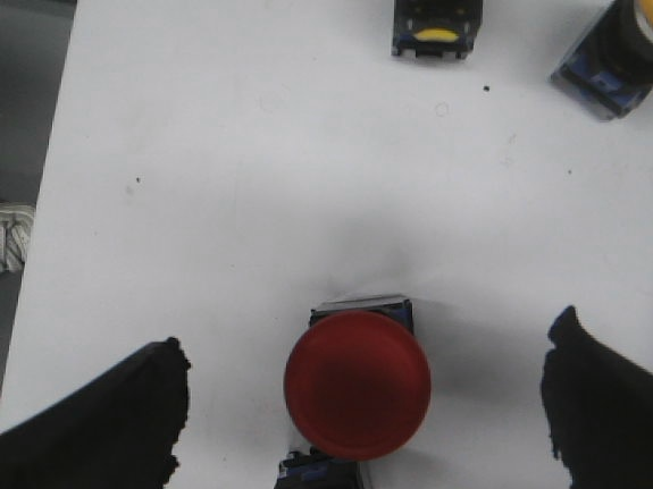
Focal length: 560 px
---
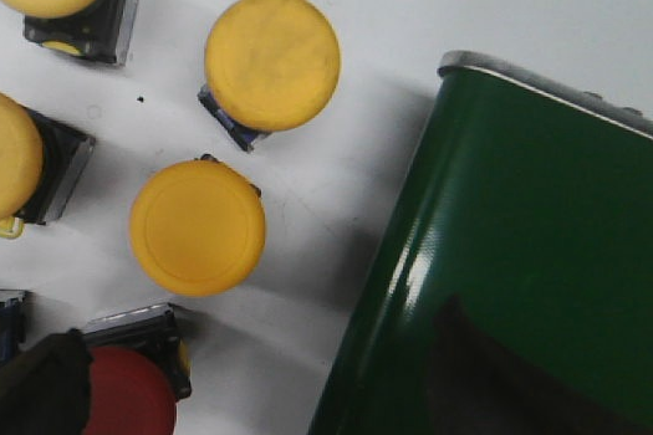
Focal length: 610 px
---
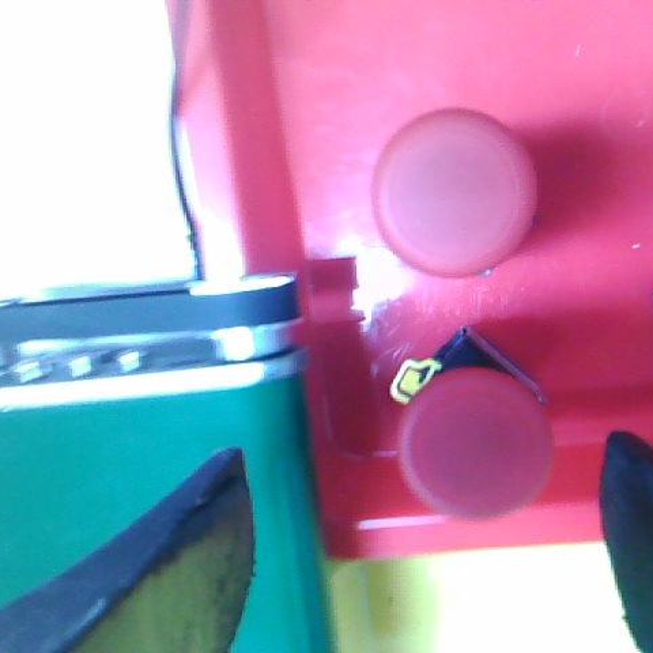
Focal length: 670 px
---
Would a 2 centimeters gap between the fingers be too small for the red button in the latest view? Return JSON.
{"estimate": true}
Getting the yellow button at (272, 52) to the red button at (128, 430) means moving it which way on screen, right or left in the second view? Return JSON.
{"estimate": "left"}
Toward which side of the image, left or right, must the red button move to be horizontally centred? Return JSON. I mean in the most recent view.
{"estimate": "left"}
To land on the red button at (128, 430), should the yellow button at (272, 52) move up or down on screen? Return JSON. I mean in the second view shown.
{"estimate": "down"}
